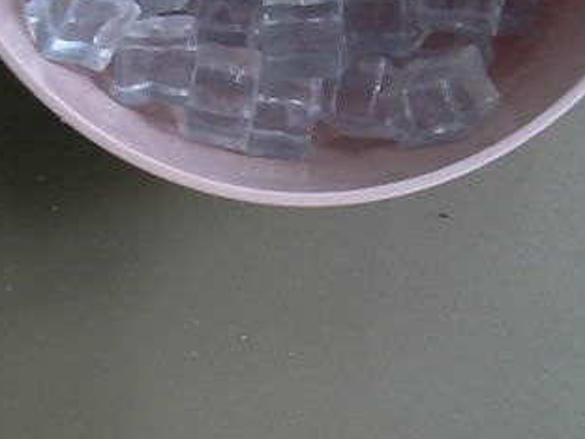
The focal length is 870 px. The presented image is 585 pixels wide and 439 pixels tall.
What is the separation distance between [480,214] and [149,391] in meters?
0.14

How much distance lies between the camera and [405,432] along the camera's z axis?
32.6cm

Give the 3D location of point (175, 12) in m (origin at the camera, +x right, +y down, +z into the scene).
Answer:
(-0.035, -0.061, 0.263)

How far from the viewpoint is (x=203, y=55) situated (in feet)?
0.88

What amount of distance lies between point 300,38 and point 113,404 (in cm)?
15.1

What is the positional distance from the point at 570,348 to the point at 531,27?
0.400 ft

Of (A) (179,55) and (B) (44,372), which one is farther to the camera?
(B) (44,372)

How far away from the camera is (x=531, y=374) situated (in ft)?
1.08

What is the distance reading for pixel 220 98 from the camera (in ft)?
0.89

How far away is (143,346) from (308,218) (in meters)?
0.08

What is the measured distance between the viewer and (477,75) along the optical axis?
0.26m

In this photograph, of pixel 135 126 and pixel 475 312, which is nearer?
pixel 135 126

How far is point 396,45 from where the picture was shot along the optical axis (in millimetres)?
266

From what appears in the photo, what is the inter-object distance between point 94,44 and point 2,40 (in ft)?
0.12

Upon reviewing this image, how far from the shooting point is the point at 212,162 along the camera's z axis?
25.7 cm

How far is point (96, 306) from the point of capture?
318mm

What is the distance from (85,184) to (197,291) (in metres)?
0.06

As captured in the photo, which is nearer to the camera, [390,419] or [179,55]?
[179,55]

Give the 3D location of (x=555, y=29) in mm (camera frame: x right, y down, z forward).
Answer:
(76, -55, 268)

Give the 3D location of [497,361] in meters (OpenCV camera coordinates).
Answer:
(0.077, 0.053, 0.329)

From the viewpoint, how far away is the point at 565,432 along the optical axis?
331 mm
